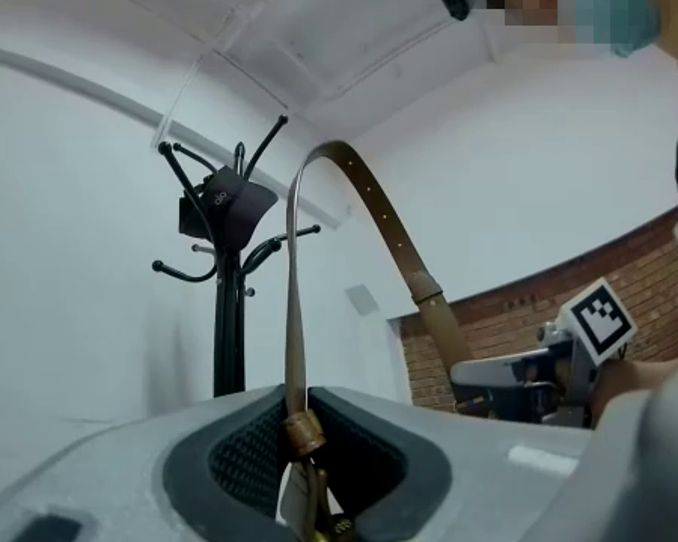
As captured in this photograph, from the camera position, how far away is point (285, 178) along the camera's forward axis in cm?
127.1

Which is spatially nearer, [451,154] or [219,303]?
[219,303]

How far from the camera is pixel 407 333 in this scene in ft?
5.121

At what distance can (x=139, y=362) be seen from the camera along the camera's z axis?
0.446 m

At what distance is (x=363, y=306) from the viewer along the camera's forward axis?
1.530m

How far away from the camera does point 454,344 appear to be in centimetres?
23.7

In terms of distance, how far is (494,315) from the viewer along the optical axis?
4.327ft

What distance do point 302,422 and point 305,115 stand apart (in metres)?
2.305

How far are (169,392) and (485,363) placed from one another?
0.727 metres

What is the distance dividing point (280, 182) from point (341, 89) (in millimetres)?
1224

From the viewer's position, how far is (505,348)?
123.0 cm

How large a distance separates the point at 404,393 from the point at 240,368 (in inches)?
54.79

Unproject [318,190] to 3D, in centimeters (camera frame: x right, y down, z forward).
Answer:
(-13.9, -58.9, 160.3)

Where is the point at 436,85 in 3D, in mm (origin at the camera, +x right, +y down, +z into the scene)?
(940, -1688, 1718)

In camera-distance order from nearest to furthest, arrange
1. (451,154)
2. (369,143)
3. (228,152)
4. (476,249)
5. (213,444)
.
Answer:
(213,444)
(228,152)
(476,249)
(451,154)
(369,143)

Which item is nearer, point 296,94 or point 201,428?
point 201,428

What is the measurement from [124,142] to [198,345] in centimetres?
81.0

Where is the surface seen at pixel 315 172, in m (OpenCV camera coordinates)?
(-0.167, -0.767, 1.679)

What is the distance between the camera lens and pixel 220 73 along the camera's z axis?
110.8 centimetres

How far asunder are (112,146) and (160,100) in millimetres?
368

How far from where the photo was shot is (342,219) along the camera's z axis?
1.761 meters

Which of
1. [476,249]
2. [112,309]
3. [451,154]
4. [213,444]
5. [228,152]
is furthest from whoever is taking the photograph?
[451,154]

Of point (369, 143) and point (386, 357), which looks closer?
point (386, 357)
